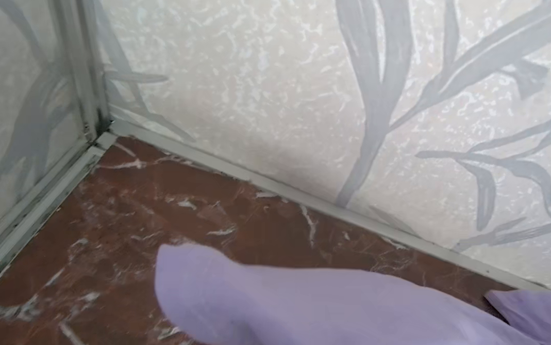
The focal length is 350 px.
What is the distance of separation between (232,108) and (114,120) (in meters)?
0.20

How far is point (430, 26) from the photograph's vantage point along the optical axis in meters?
0.34

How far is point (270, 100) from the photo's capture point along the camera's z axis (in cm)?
45.7

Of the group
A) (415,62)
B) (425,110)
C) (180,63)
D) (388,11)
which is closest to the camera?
(388,11)

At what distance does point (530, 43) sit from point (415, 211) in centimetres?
26.6

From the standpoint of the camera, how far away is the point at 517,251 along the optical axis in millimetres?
510

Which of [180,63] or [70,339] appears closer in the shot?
[70,339]

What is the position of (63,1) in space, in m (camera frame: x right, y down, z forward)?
(-0.233, -0.179, 0.411)

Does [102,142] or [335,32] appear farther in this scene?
[102,142]

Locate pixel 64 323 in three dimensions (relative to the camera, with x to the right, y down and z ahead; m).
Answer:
(-0.206, 0.138, 0.368)

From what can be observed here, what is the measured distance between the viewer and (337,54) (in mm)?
388

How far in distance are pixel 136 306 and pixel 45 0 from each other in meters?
0.33

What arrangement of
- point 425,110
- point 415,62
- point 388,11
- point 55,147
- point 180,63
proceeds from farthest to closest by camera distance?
point 55,147
point 180,63
point 425,110
point 415,62
point 388,11

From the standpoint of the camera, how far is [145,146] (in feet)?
1.69

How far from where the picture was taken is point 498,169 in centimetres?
42.5

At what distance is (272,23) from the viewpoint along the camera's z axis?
386 mm

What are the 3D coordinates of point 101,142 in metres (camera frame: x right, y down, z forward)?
(-0.244, -0.041, 0.523)

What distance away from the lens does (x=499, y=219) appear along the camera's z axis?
0.48m

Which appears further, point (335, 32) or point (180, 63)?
point (180, 63)

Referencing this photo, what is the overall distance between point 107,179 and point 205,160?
0.13 m

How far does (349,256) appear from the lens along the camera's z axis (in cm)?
47.8

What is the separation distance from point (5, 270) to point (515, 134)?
576mm

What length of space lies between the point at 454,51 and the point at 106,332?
446 millimetres
